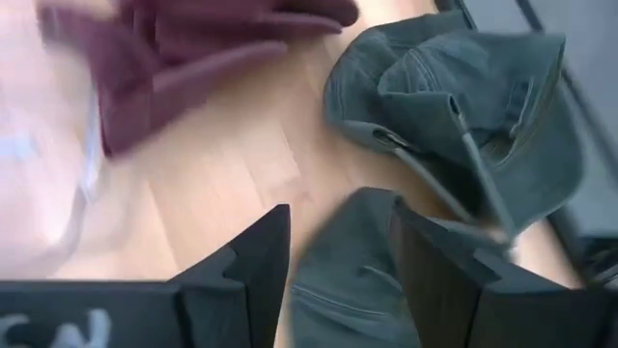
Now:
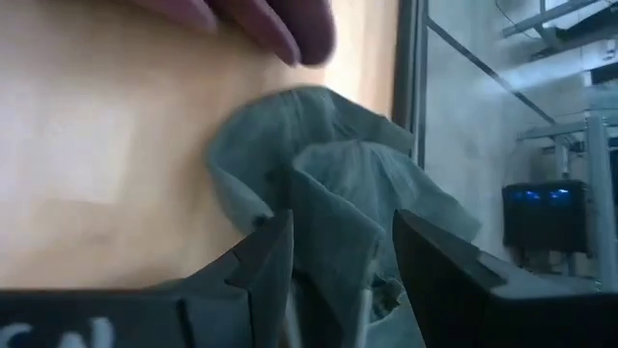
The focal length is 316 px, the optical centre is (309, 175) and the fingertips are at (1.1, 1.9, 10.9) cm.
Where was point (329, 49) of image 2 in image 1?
[356, 8]
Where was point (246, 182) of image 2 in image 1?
[357, 119]
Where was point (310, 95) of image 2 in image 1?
[362, 41]
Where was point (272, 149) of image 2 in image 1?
[360, 91]
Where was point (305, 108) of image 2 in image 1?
[366, 52]
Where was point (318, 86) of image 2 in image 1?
[364, 30]
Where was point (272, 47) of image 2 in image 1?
[322, 33]
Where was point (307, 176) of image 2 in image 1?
[390, 93]
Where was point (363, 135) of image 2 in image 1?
[419, 39]
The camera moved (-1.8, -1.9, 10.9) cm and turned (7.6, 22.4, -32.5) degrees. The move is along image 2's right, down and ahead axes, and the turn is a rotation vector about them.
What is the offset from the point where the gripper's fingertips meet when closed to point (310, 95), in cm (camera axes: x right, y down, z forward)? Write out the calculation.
In image 1: (362, 41)
Lens distortion: small, but the parallax is too slight for a reliable depth
Depth by eye ~ 26.5 cm
Right of the camera = (x - centre x) * depth / focal length = (310 - 309) * 26.5 / 316 = 0.1 cm
Down from the camera = (y - centre y) * depth / focal length = (95 - 175) * 26.5 / 316 = -6.7 cm
From the fingertips = (right, down, depth) - fingertips = (0.1, -6.7, 26.5) - (1.1, 1.9, 10.9) = (-1.0, -8.6, 15.6) cm
Between the fingers? no
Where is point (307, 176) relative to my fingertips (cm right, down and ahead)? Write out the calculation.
In image 1: (390, 93)
Lens distortion: small, but the parallax is too slight for a reliable depth
Depth by eye ~ 20.7 cm
Right of the camera = (x - centre x) * depth / focal length = (307 - 309) * 20.7 / 316 = -0.1 cm
Down from the camera = (y - centre y) * depth / focal length = (176 - 175) * 20.7 / 316 = 0.1 cm
From the fingertips = (right, down, depth) - fingertips = (-0.1, 0.1, 20.7) - (1.1, 1.9, 10.9) = (-1.2, -1.8, 9.8) cm
Between the fingers? no
